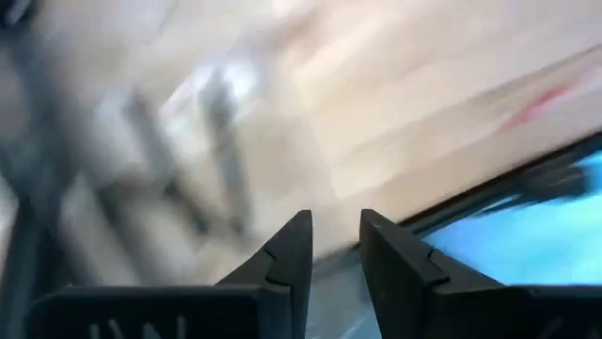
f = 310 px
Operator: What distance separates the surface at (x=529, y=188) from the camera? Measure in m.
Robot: The depth is 0.323 m.
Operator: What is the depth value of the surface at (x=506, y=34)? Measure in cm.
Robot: Depth: 32.5 cm.
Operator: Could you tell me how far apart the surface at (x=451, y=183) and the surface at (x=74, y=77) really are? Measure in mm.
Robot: Looks like 383 mm.
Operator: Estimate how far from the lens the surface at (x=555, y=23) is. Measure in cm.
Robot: Around 33.3 cm.
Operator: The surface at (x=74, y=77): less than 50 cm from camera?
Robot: yes
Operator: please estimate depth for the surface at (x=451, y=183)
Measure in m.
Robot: 0.341 m.
